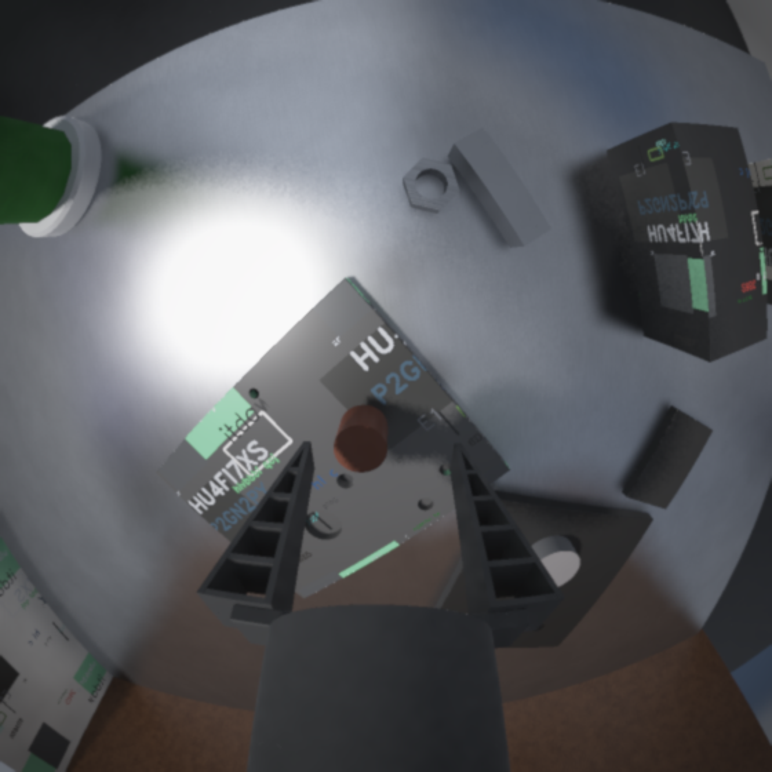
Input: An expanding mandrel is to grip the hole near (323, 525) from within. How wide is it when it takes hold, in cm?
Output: 2.6 cm
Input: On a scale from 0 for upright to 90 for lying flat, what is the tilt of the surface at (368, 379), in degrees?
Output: 90 deg
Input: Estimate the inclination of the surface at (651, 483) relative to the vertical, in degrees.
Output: 90 deg
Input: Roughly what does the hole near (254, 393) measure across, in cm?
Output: 0.7 cm
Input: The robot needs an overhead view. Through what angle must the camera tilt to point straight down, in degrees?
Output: 18 deg
